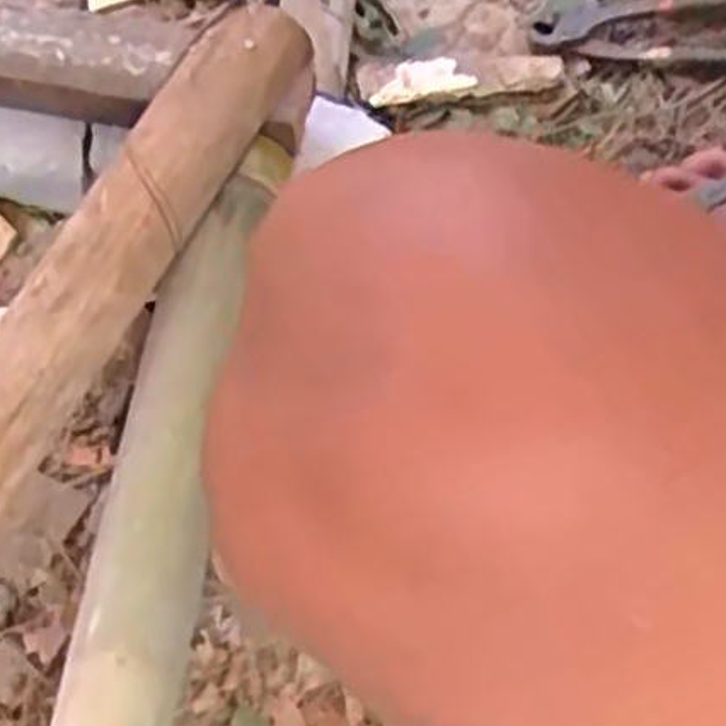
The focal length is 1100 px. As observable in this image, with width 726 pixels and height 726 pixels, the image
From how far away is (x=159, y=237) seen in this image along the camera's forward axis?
589 millimetres

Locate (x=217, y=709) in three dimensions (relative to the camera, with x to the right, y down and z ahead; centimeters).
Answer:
(-8.3, 19.5, 63.7)

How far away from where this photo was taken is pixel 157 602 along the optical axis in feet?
1.79

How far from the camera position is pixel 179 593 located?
552 mm

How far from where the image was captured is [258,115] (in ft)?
2.02

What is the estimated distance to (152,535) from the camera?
0.56 metres

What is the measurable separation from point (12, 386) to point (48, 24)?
238 mm

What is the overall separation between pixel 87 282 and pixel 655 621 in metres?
0.41

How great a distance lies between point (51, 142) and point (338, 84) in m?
0.20

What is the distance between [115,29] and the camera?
25.86 inches

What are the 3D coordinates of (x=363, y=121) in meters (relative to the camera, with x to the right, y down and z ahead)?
(0.000, -0.161, 0.720)

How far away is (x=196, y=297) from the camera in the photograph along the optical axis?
1.974ft

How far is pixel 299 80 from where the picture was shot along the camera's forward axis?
0.63 m

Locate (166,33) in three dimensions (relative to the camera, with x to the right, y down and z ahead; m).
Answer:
(-0.119, -0.199, 0.650)

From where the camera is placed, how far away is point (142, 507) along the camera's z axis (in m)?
0.56
